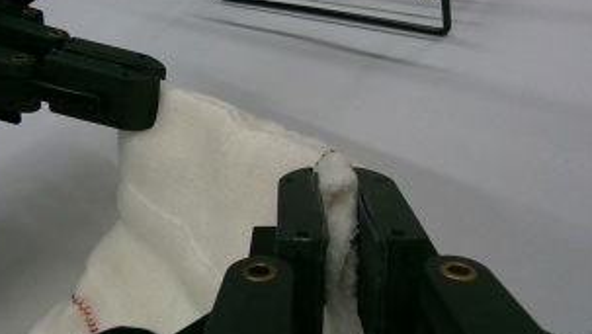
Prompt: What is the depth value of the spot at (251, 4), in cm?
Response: 33.3

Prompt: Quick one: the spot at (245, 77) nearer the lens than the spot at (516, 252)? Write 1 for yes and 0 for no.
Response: 0

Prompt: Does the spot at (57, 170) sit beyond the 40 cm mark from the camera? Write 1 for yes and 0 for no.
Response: 0

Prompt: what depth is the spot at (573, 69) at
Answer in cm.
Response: 19.5

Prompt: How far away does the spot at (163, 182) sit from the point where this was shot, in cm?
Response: 16.8

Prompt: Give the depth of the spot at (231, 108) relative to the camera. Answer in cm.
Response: 15.8

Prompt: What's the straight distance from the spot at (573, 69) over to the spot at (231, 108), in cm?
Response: 15.8

